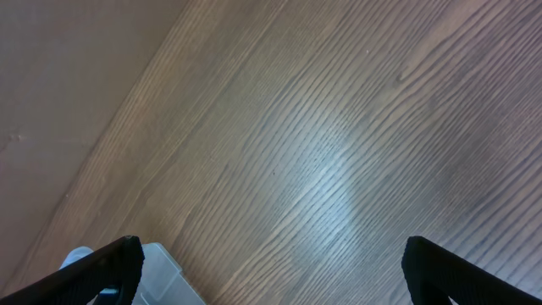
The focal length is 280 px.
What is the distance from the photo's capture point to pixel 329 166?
378 millimetres

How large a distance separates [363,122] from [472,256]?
20.0 cm

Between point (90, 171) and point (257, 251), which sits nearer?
point (257, 251)

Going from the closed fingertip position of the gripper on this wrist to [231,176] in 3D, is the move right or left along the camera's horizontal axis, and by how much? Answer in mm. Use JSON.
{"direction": "left", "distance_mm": 57}

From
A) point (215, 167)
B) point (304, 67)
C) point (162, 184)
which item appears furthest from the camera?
point (162, 184)

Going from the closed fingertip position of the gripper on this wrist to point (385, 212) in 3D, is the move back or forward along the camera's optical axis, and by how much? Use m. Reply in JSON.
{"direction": "forward", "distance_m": 0.254}

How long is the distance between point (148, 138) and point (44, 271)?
0.379 meters

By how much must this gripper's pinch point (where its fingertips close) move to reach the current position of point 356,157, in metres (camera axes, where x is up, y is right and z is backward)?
(0.027, 0.117, -0.271)

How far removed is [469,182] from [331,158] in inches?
6.39

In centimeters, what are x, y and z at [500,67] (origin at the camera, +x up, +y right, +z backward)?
(9.8, 27.0, -31.7)

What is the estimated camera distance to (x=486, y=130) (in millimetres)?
317

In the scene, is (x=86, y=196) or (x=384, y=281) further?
(x=86, y=196)

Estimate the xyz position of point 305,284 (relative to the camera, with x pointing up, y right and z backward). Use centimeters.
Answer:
(-18.3, 5.1, -37.8)

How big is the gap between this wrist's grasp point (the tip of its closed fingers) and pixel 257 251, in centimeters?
33.1

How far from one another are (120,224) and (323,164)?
387 millimetres

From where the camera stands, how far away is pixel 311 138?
389mm

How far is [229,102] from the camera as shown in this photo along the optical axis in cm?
44.1

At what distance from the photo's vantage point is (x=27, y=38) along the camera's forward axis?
14.15 inches

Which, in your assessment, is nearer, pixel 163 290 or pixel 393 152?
pixel 393 152

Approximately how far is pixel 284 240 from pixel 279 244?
10 millimetres

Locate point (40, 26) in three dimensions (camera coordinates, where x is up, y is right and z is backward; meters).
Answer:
(0.165, -0.302, -0.360)

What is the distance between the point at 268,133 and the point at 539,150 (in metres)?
0.318

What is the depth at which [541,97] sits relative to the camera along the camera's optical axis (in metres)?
0.302

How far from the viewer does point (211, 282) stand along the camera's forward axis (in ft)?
1.408

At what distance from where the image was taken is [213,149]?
1.458ft

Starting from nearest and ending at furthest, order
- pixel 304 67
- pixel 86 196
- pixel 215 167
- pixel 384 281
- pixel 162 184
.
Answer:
pixel 384 281, pixel 304 67, pixel 215 167, pixel 162 184, pixel 86 196

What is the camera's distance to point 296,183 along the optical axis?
39.2cm
